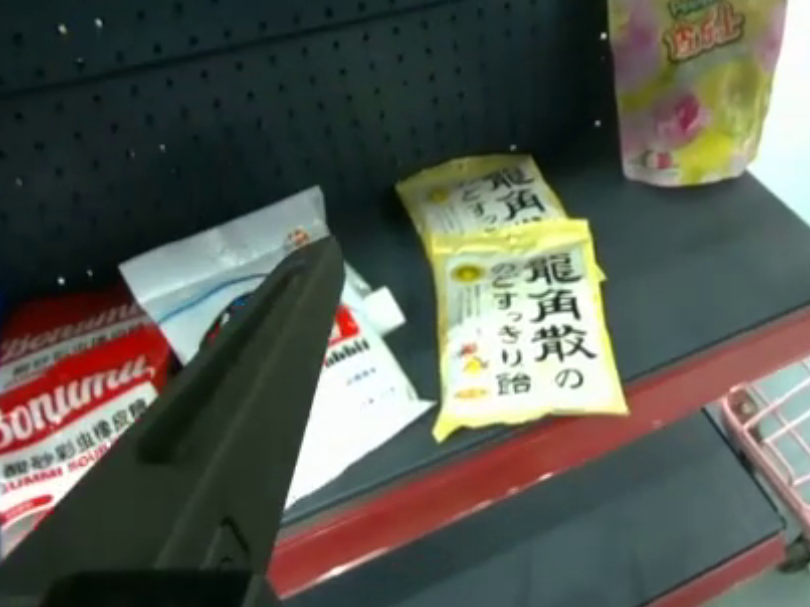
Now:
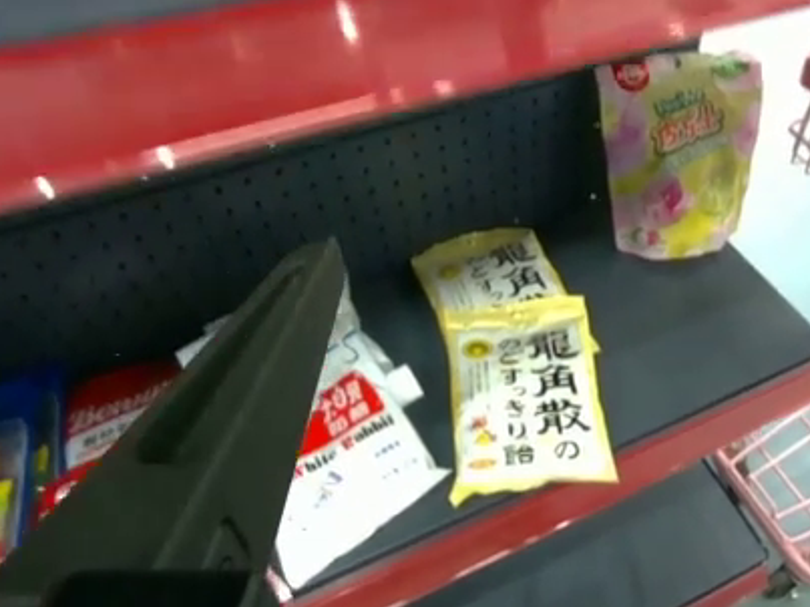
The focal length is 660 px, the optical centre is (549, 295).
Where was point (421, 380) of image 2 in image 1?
[403, 306]
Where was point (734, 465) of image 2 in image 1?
[747, 429]
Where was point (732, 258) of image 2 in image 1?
[752, 186]
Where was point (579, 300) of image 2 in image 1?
[583, 224]
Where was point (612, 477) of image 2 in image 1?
[621, 408]
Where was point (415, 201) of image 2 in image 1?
[398, 115]
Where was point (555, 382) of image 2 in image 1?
[556, 307]
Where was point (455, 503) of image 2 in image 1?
[439, 437]
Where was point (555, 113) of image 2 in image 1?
[557, 18]
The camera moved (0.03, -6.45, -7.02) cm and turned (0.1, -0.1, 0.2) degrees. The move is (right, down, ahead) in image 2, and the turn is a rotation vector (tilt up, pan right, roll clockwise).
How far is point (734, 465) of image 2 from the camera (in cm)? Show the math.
In image 1: (747, 429)
Lens distortion: small
Corrected for the turn = (747, 429) rotated by (-0.1, 0.1, -0.2) degrees = (749, 430)
Disparity in y = 430 - 465 = -35 px
Pixels from centre = 430 - 295 = 135 px
Depth = (focal length * move down - pixels from centre * move ahead) / disparity = (660 * (-6.45) - 135 * (-7.02)) / (-35) = (-4257 - (-947.7)) / (-35) = -3309.3 / (-35) = 94.6 cm
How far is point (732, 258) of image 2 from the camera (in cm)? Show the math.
In image 1: (752, 186)
Lens distortion: small
Corrected for the turn = (752, 186) rotated by (-0.1, 0.1, -0.2) degrees = (753, 186)
Disparity in y = 186 - 258 = -72 px
Pixels from centre = 186 - 295 = -109 px
Depth = (focal length * move down - pixels from centre * move ahead) / disparity = (660 * (-6.45) - (-109) * (-7.02)) / (-72) = (-4257 - 765.18) / (-72) = -5022.18 / (-72) = 69.8 cm
